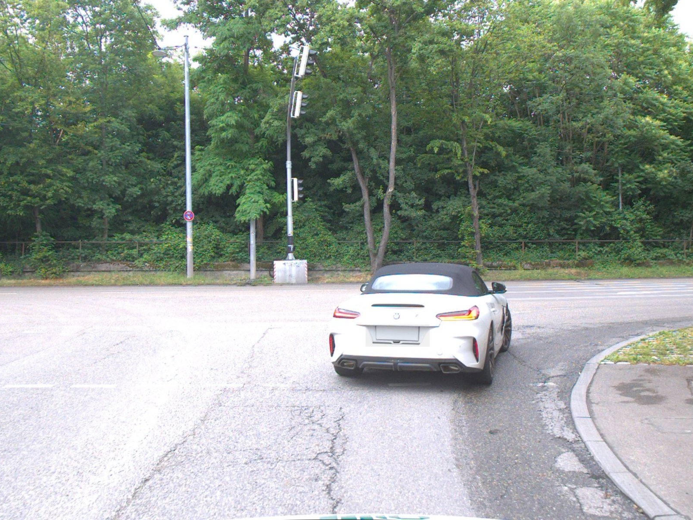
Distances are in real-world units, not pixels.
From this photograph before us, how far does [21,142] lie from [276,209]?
1150 centimetres

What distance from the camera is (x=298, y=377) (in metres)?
8.45

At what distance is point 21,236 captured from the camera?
33357 mm

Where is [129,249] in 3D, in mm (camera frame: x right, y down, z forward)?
(-9841, -455, 31574)

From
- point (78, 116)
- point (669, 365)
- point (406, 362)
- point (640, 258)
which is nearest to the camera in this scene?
point (406, 362)

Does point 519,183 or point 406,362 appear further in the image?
point 519,183

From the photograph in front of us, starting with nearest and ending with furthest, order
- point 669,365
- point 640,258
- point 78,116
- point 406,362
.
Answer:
point 406,362 < point 669,365 < point 78,116 < point 640,258

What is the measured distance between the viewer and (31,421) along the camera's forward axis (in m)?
6.28

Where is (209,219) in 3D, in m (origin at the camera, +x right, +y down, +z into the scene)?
(-6.44, -1.83, 32.82)

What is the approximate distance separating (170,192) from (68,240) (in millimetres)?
5296

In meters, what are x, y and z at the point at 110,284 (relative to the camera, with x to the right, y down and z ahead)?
(-9.88, 0.97, 29.11)

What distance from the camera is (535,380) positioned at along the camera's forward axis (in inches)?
326

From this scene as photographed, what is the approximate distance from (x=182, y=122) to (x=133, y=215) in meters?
5.10

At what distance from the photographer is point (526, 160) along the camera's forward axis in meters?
32.9

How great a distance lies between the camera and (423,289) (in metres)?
7.83

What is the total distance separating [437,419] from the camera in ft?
21.6

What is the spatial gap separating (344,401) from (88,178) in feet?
86.3

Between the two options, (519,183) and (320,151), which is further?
(519,183)

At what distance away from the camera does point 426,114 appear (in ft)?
104

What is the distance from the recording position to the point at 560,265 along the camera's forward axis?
31817 millimetres

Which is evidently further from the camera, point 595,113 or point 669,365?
point 595,113

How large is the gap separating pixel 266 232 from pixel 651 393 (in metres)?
26.7

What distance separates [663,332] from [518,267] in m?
20.2
